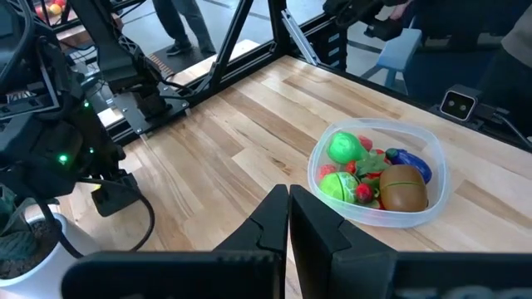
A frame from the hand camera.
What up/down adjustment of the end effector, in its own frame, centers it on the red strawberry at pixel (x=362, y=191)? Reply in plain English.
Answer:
It's 0.107 metres down in the gripper's frame.
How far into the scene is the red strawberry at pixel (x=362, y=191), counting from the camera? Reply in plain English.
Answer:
Roughly 0.341 metres.
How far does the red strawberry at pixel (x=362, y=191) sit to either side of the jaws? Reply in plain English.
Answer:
It's 0.109 metres to the right.
